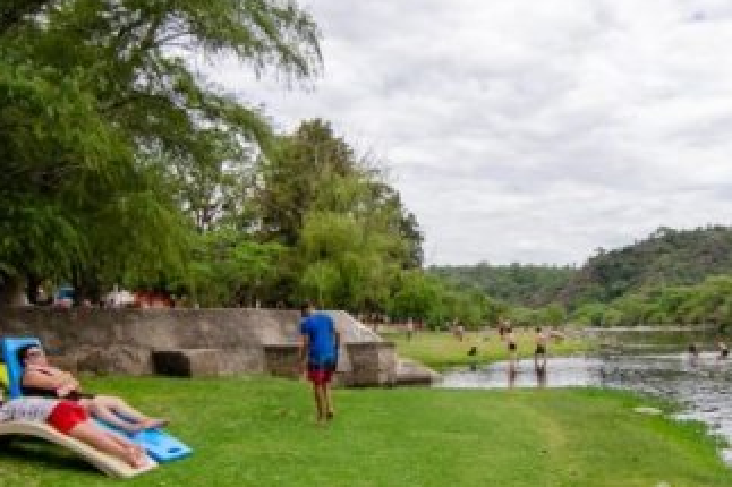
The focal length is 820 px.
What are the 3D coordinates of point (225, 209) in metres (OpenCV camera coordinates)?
(-5.86, -1.40, 35.54)

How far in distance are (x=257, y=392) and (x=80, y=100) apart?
20.4 ft

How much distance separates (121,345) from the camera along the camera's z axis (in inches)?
700

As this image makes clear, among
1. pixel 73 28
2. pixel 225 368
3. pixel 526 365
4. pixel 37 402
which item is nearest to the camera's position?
pixel 37 402

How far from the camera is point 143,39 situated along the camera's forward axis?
15412 mm

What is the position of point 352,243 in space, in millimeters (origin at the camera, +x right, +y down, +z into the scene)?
(-552, 27, 37555)

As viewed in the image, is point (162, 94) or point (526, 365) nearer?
point (162, 94)

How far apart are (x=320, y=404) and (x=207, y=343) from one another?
827 centimetres

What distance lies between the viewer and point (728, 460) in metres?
14.0

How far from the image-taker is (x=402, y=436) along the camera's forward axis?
11070 mm

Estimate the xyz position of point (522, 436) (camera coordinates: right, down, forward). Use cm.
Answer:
(242, 297, 1230)

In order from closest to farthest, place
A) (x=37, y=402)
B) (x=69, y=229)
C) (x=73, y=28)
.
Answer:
1. (x=37, y=402)
2. (x=69, y=229)
3. (x=73, y=28)

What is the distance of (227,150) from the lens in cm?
1621

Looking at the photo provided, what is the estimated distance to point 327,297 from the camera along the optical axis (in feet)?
120

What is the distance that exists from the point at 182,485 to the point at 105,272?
1086cm

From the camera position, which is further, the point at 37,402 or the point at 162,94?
the point at 162,94

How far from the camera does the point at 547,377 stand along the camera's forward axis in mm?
33839

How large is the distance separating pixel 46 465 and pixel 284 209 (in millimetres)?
37377

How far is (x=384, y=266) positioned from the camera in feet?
132

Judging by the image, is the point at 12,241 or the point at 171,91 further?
the point at 171,91

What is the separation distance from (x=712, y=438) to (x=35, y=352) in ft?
42.8

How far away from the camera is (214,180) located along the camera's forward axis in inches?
661

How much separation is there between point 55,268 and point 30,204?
4.73 meters
